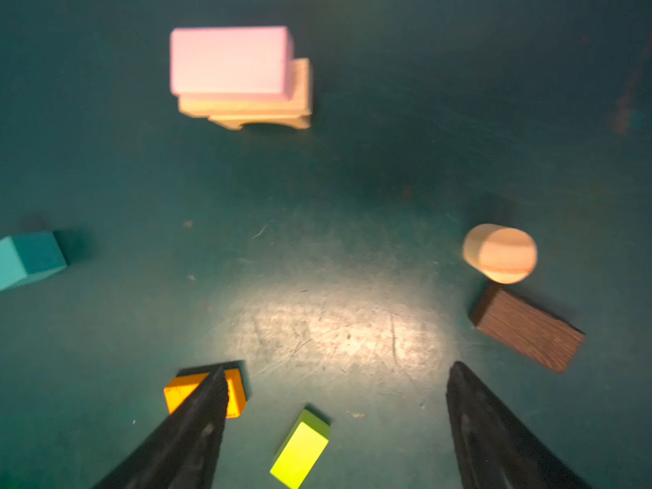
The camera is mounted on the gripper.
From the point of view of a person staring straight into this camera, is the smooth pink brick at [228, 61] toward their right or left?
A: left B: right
B

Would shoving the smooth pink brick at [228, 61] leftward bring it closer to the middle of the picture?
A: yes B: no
B

